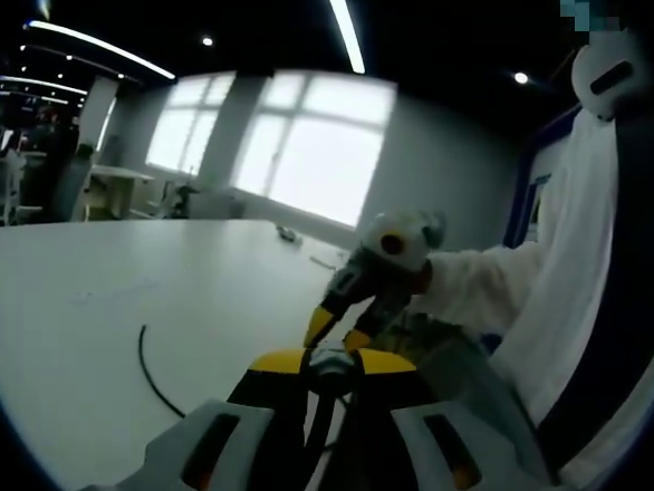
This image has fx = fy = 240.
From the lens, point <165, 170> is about 2.997 m away.
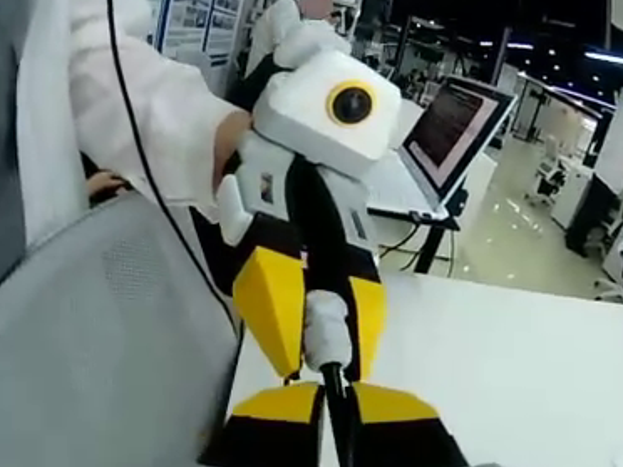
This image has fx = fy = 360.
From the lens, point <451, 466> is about 0.059 m away.
